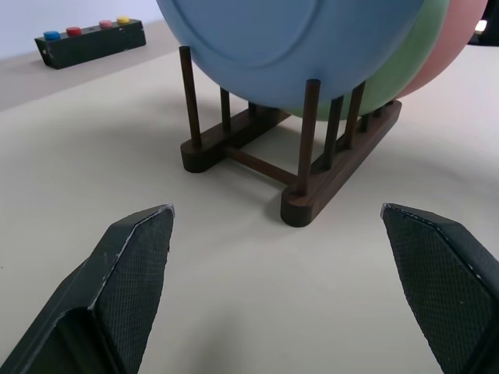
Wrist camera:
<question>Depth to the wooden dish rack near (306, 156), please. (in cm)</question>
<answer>It's roughly 20.0 cm from the lens.</answer>
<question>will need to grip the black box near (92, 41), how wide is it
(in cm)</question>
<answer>I'd estimate 5.2 cm.</answer>
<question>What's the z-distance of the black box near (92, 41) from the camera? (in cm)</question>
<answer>I'd say 51.5 cm.</answer>
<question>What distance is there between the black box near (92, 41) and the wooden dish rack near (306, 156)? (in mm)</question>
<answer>Somewhere around 492 mm.</answer>
